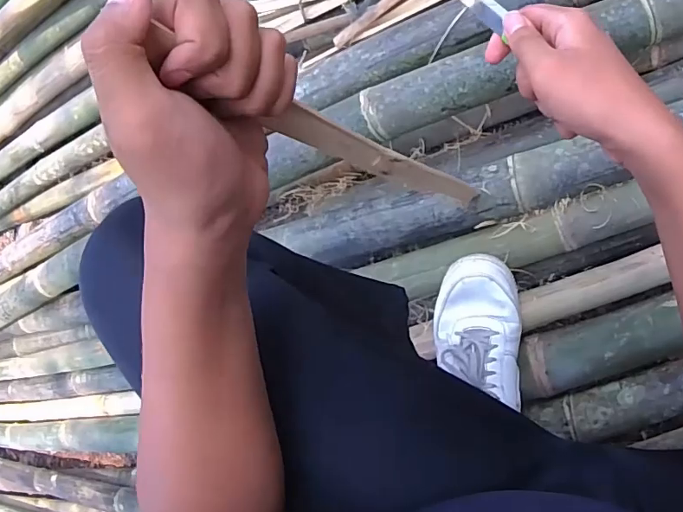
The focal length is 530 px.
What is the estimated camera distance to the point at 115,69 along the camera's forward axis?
15.4 cm

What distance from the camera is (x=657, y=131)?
25.2 centimetres

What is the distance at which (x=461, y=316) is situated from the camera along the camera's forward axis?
0.62m

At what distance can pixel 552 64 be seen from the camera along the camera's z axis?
269mm

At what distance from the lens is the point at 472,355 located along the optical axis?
0.58 metres

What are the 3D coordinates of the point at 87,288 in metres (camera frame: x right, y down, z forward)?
(-0.197, 0.032, 0.377)

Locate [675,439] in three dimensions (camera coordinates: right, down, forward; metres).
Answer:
(0.369, 0.237, 0.509)

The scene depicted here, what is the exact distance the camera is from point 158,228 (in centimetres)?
21.0

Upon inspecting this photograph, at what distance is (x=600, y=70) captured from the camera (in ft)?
0.85

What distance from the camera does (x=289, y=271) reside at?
418 mm

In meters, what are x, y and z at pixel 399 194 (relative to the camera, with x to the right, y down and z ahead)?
(0.074, -0.079, 0.672)

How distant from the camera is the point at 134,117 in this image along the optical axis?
0.532 ft
